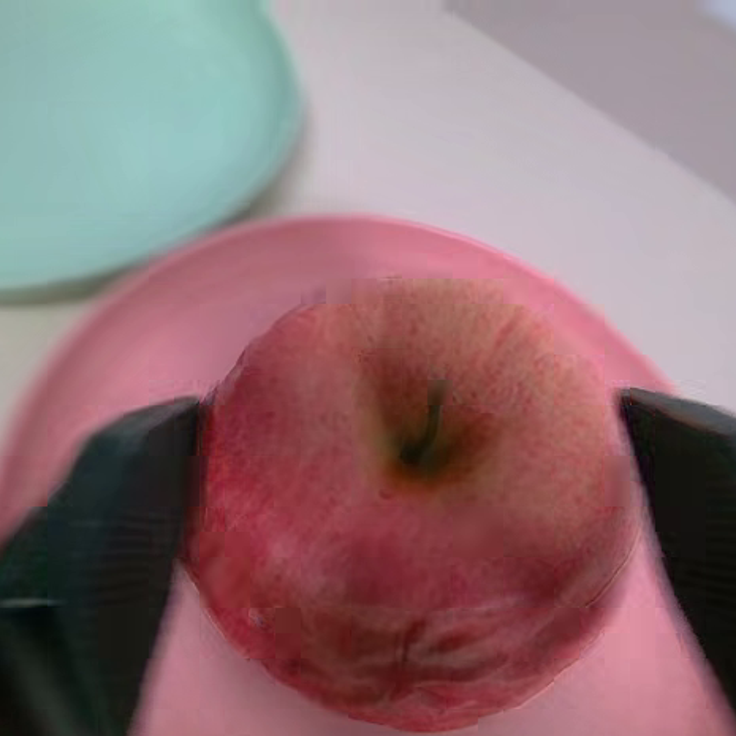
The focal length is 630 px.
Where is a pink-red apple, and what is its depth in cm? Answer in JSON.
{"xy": [417, 529], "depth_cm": 8.4}
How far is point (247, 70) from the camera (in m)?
0.248
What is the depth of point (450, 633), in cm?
7.8
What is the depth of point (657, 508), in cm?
8.7
